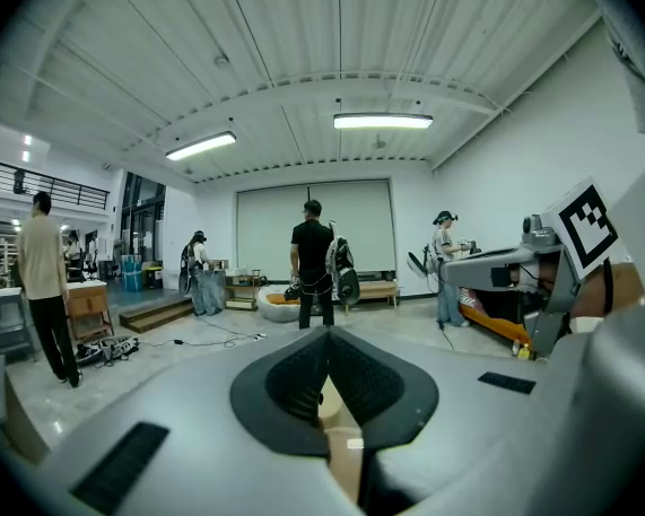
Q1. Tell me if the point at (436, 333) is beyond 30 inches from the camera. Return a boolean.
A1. True

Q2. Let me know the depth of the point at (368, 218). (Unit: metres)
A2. About 3.623 metres.

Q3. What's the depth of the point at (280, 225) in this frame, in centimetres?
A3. About 381.9 centimetres.

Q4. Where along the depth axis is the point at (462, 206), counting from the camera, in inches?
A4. About 101.8 inches.

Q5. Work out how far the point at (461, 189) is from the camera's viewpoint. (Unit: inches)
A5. About 99.4 inches.

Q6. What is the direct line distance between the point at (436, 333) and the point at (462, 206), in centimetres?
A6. About 237.4 centimetres.

